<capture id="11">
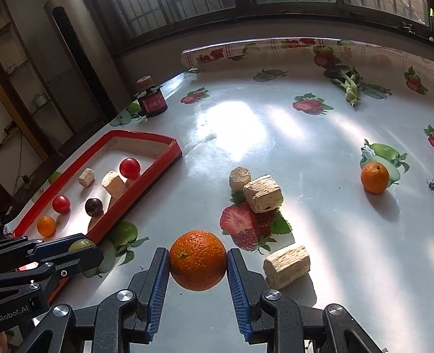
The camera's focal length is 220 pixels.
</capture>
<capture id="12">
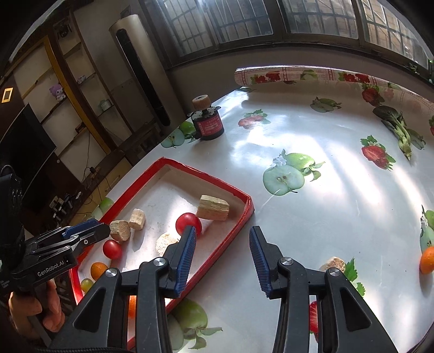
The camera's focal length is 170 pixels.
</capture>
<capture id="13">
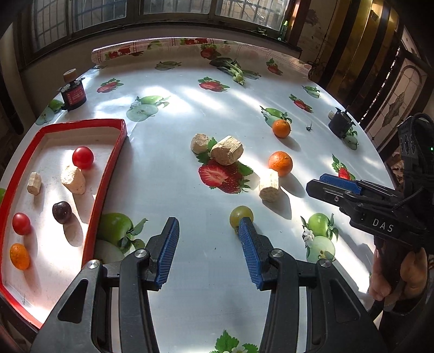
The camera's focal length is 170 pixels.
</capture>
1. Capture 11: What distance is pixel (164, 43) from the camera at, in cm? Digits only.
152.6
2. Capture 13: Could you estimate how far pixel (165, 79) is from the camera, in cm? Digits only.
36.3
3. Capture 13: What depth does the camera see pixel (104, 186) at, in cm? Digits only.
16.2
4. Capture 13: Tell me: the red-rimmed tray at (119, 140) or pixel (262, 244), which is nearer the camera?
pixel (262, 244)
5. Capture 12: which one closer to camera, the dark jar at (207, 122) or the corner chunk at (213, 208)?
corner chunk
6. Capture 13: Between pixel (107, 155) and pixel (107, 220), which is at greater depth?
pixel (107, 155)
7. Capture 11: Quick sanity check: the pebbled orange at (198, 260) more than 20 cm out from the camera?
No.
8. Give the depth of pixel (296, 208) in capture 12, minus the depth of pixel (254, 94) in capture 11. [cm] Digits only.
-24.8
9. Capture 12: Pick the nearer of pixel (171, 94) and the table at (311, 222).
table at (311, 222)
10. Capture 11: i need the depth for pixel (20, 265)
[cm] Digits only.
12.1
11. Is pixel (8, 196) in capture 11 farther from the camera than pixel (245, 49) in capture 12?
Yes.
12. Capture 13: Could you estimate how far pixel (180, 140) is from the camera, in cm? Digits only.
24.4
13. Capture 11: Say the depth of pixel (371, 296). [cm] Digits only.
13.1
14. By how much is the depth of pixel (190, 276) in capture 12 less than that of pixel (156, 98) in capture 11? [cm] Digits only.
28.8
